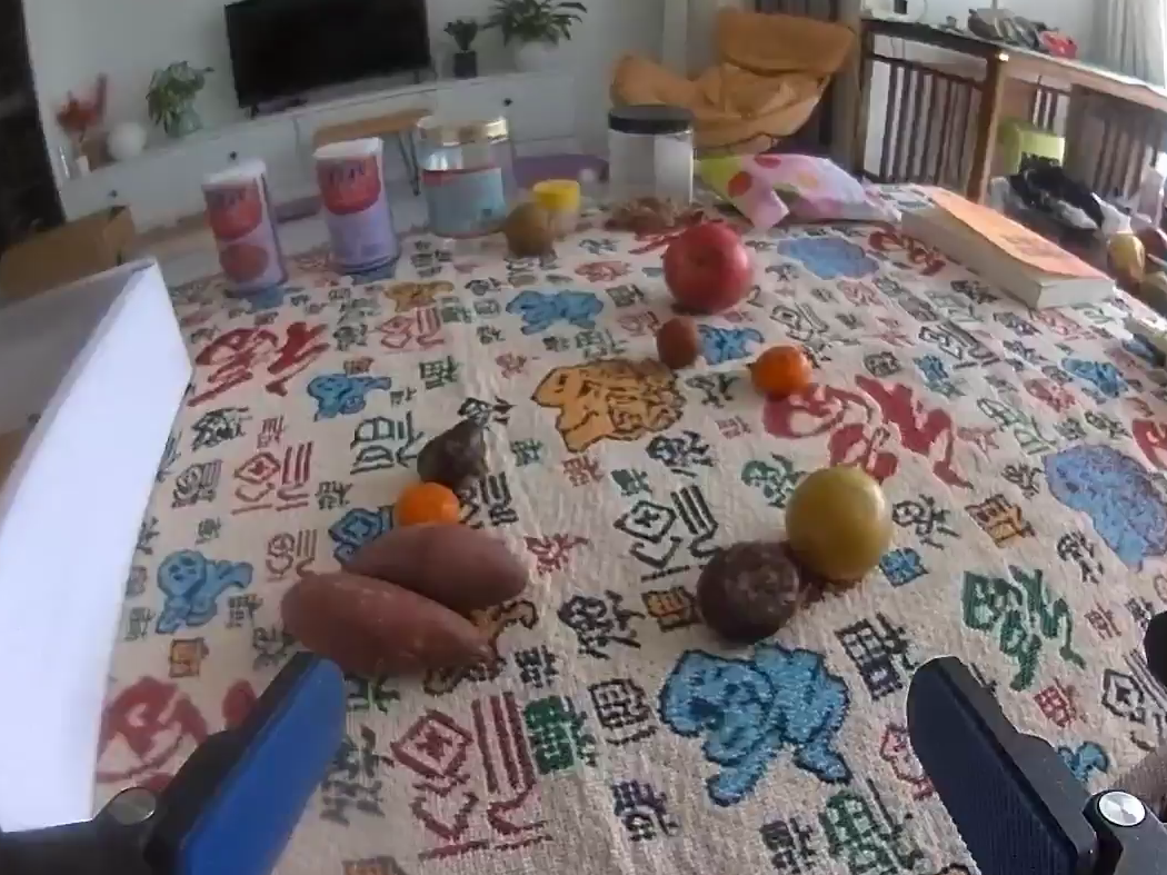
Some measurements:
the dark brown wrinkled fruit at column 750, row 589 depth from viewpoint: 278 mm.
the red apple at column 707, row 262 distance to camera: 480 mm.
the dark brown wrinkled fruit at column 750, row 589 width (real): 44 mm.
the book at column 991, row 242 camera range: 568 mm.
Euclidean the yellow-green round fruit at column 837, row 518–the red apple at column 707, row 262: 260 mm.
